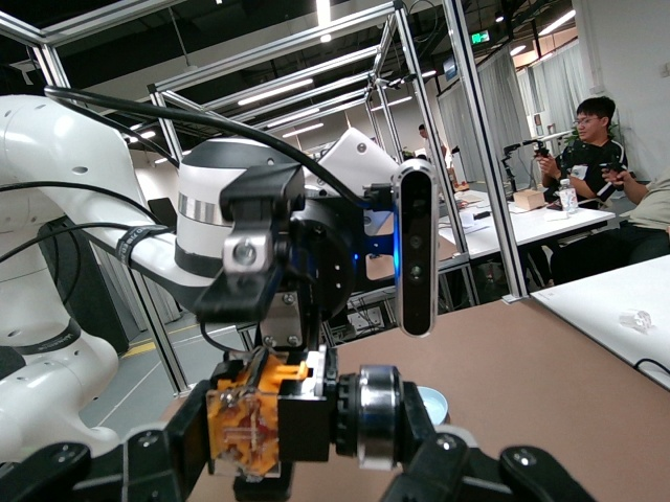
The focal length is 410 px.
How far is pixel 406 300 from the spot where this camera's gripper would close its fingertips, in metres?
0.09

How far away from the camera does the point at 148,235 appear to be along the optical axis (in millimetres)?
344

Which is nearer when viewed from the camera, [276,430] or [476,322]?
[276,430]

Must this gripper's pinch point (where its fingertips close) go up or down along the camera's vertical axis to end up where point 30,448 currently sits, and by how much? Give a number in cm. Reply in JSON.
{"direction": "down", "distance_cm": 21.4}

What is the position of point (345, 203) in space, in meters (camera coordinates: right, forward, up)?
(0.005, 0.251, 0.031)

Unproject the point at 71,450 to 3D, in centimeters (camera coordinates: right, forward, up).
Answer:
(-7.3, 11.0, -5.4)

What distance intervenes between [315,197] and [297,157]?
1.22 inches

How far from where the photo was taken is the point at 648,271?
3.939 ft

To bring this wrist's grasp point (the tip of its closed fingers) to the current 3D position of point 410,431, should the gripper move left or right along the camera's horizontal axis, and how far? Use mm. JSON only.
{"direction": "right", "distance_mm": 33}

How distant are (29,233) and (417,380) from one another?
839mm

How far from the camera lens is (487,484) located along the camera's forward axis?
3.99 inches

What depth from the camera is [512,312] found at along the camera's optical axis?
3.947 feet

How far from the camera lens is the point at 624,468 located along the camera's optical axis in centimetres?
60.4

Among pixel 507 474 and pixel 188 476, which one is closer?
pixel 507 474

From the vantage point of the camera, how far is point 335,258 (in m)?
0.24

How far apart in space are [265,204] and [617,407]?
823 mm

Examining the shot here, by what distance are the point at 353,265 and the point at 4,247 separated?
0.51 m

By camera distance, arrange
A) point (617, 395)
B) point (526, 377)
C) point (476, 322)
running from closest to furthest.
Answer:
1. point (617, 395)
2. point (526, 377)
3. point (476, 322)

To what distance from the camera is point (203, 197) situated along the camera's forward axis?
0.25 m

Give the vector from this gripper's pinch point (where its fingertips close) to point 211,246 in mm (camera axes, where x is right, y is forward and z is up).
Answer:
(-68, 91, 64)

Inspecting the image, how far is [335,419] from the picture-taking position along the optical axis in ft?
0.45

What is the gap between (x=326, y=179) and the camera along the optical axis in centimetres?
23.0

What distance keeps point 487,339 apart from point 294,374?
1.06m

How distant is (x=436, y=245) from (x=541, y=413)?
71.1 cm

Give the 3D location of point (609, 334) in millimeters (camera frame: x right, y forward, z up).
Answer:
(641, 946, -192)

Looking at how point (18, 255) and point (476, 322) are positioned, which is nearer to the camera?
point (18, 255)

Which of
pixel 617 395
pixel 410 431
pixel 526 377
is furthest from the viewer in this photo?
pixel 526 377
